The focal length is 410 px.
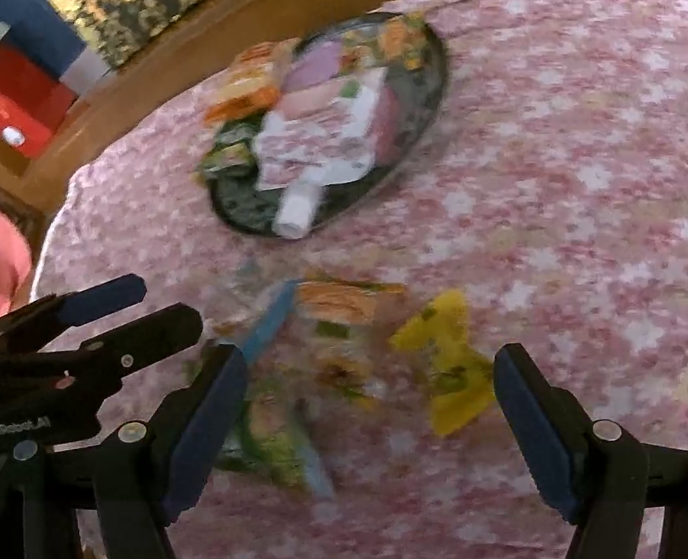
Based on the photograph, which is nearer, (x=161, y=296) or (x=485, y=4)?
(x=485, y=4)

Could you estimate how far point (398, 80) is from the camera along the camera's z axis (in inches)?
7.86

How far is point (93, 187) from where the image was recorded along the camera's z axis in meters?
0.442

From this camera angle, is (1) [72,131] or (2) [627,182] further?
(1) [72,131]

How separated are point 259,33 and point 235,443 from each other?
291 mm

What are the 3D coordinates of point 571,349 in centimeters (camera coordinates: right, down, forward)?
(7.7, 2.6, 12.2)

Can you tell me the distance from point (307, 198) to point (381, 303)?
2.41 inches

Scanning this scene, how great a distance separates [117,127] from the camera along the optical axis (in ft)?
1.313

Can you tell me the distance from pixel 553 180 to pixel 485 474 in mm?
118

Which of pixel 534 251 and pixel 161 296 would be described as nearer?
pixel 534 251

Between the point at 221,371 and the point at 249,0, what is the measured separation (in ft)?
0.922

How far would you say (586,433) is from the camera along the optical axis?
6.9cm

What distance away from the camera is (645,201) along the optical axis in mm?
122

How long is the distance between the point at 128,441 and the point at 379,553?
99mm

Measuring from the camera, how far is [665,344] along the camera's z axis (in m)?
0.102

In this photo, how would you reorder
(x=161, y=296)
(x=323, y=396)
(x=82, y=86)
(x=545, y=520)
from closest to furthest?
(x=545, y=520)
(x=323, y=396)
(x=161, y=296)
(x=82, y=86)

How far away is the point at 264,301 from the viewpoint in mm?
206

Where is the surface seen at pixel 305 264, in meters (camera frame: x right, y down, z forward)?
(-0.019, -0.007, 0.200)

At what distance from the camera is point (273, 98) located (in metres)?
0.218

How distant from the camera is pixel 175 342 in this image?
0.154 m

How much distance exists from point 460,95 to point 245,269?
0.151m

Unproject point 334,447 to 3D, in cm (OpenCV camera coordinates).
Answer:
(-0.5, 6.9, 15.8)

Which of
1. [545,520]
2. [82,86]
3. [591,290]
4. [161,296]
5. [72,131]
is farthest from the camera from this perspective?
[82,86]
